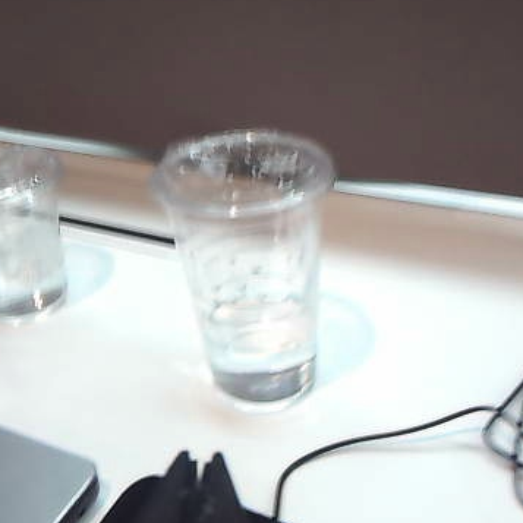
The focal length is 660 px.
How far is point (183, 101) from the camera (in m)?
0.657
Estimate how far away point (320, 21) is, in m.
0.551
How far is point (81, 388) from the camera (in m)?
0.420
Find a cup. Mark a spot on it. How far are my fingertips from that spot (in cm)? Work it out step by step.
Where the fingertips would meet: at (204, 481), depth ≈ 9.6 cm
Cup: at (239, 194), depth ≈ 32.9 cm
Forward = object depth - fingertip depth = 32.9 - 9.6 = 23.3 cm
Right of the fingertips ≈ -0.4 cm
Down from the fingertips ≈ -5.1 cm
Distance = √(forward² + right² + down²) = √(23.3² + (-0.4)² + (-5.1)²) = 23.9 cm
